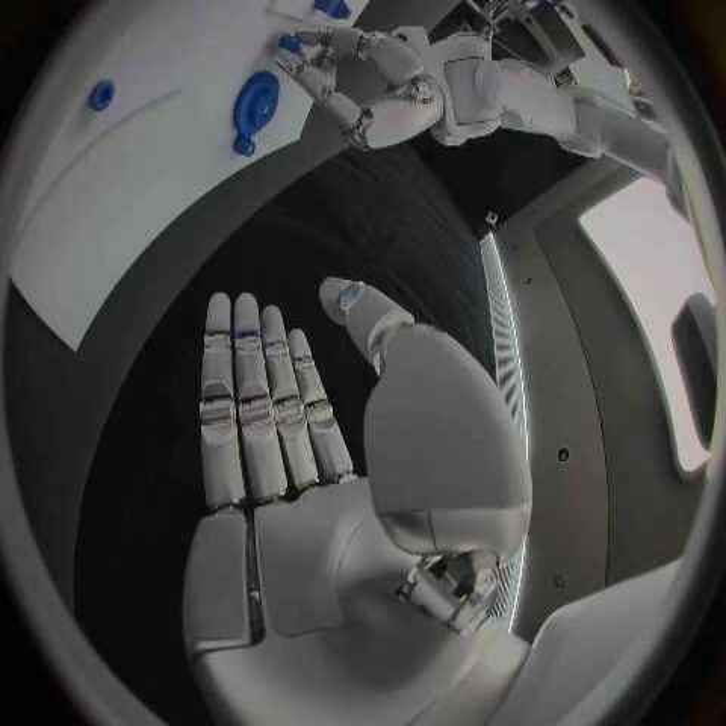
the surface at x=353, y=177 distance from lens: 1.06 metres
depth of the surface at x=513, y=353: 1.58 metres
depth gap the surface at x=481, y=229 vs the surface at x=434, y=227: 0.97 metres
the surface at x=418, y=212 camera depth: 1.45 metres
the surface at x=489, y=318 depth value: 1.97 metres
